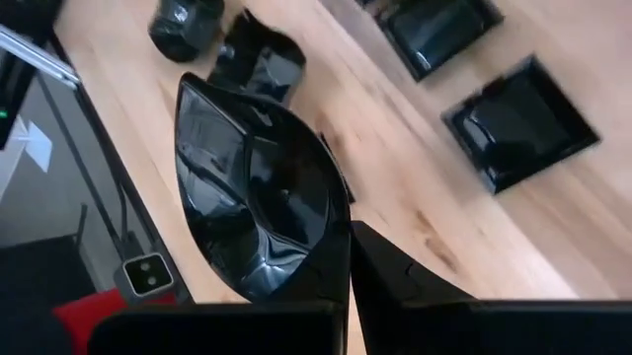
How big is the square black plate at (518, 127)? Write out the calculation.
Actual size ≈ 6.3 cm
Opposite edges: (490, 83), (546, 167)
Size in the image = √((546 - 490)² + (167 - 83)²) = 101 px
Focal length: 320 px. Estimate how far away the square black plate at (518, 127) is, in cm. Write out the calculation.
Distance = focal length · actual size / size in the image = 320 · 6.3 / 101 = 20.0 cm
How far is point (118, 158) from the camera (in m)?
0.423
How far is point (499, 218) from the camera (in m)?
0.210
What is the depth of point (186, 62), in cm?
34.8
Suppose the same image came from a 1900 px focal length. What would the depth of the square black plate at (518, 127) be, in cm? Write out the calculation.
Distance = focal length · actual size / size in the image = 1900 · 6.3 / 101 = 118.5 cm
